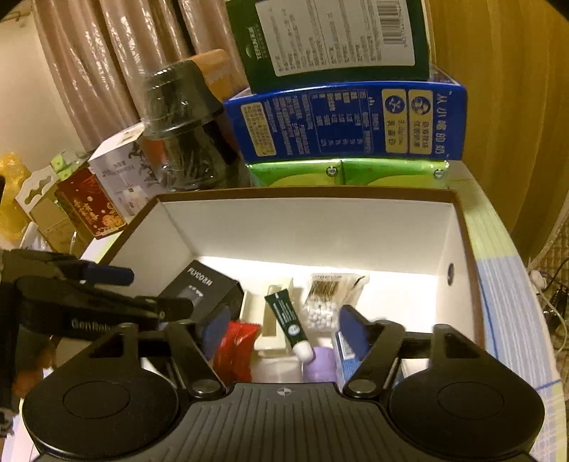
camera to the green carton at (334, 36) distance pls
20.2 cm

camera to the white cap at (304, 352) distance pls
21.1 cm

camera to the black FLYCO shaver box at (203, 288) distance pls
28.0 cm

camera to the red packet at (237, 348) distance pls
23.8 cm

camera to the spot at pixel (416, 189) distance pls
20.4 cm

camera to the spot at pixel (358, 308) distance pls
27.0 cm

